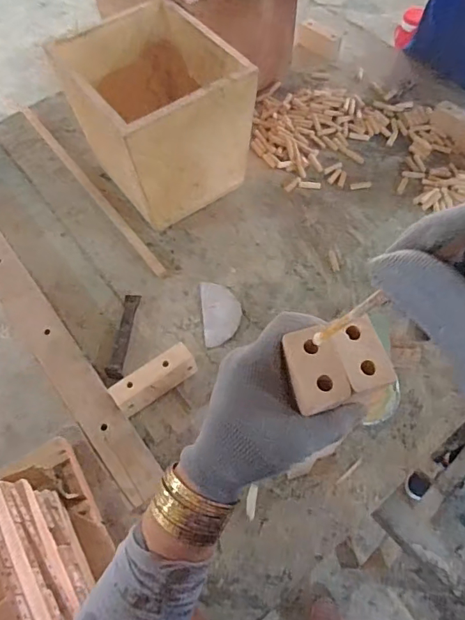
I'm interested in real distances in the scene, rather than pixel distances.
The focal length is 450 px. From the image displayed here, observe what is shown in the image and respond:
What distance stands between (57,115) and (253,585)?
3.100ft

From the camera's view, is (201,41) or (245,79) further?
(201,41)

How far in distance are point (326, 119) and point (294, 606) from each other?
1.24 meters

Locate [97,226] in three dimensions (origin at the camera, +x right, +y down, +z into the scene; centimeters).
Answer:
(-24.4, -15.1, 81.9)

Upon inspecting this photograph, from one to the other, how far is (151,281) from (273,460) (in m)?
0.51

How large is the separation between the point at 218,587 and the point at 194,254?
488 mm

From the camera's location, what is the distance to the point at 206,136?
0.67 metres

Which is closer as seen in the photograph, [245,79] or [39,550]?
[245,79]

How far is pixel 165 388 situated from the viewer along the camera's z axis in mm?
632

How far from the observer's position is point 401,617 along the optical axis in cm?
119.1

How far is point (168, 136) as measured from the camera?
2.079 feet

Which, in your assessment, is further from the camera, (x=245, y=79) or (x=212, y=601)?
(x=245, y=79)

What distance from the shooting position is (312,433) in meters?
0.29

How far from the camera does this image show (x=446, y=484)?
60.4 cm

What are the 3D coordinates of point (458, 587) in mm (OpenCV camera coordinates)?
(284, 349, 569)

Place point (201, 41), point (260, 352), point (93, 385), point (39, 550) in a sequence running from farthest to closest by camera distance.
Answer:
point (39, 550) → point (201, 41) → point (93, 385) → point (260, 352)

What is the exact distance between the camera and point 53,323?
2.230 ft

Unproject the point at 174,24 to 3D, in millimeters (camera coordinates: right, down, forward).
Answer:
(-97, -472, 748)

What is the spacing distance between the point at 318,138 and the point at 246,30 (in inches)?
9.48

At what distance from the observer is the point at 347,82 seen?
1.01m

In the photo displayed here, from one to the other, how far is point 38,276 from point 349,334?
2.016 feet

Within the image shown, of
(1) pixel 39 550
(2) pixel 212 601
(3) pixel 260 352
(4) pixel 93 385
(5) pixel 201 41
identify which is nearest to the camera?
(3) pixel 260 352

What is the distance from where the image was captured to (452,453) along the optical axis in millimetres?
609
